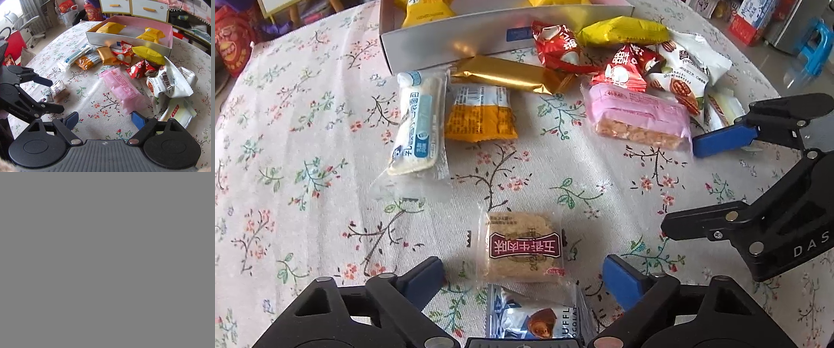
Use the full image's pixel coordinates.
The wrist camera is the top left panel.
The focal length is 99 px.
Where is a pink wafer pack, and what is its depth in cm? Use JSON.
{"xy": [121, 88], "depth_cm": 15.4}
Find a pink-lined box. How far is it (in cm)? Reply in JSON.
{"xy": [118, 39], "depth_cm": 23.1}
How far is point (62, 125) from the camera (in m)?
0.076
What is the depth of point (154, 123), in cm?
7.8
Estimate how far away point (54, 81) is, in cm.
24.1
